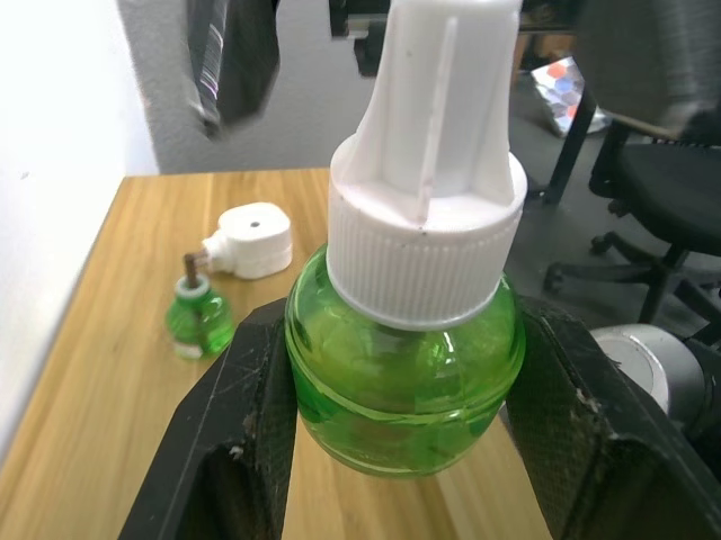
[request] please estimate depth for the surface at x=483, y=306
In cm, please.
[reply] Roughly 6.5 centimetres.
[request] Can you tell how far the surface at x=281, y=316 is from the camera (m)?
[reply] The camera is 0.077 metres from the surface at x=281, y=316.
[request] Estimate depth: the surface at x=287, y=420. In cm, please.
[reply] About 7.2 centimetres from the camera.
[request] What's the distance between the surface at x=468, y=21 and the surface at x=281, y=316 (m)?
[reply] About 0.052 metres, straight-line.
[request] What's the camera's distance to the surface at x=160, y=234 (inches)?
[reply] 16.4 inches.
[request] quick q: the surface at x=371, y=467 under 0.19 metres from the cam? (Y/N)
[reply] Y
